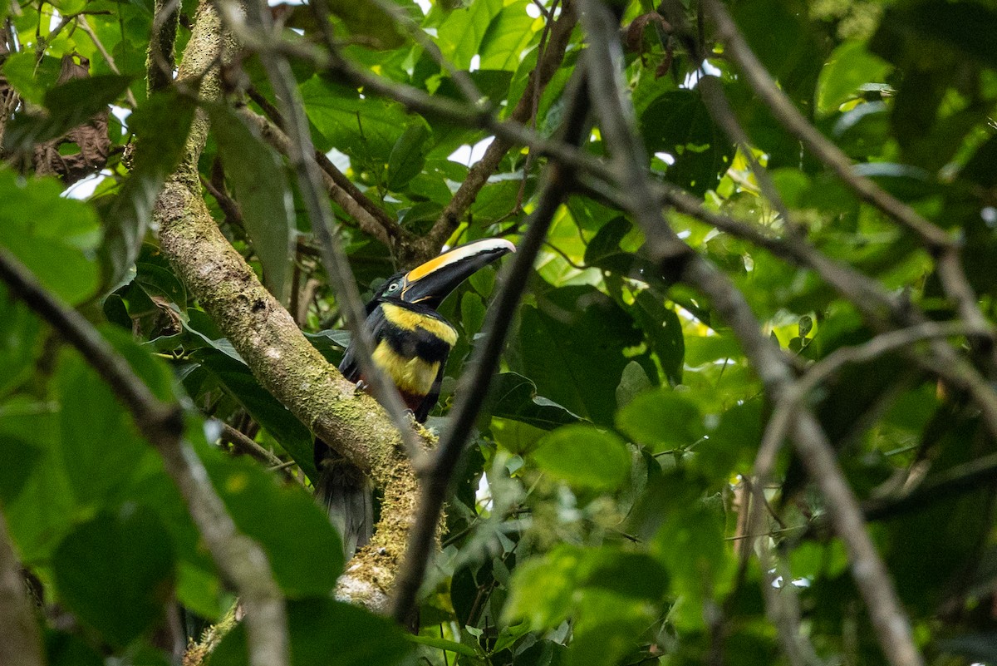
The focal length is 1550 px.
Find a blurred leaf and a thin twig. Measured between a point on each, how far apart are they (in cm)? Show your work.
Blurred leaf: pixel (258, 195), depth ≈ 118.9 cm
Thin twig: pixel (483, 365), depth ≈ 104.6 cm
Offset across the image ≈ 21.6 cm
Depth offset = 118.9 - 104.6 = 14.3 cm
Total distance = √(offset across the image² + depth offset²) = √(21.6² + 14.3²) = 25.9 cm
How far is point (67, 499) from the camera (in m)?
1.033
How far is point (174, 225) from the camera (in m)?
1.628
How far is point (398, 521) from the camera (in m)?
1.494
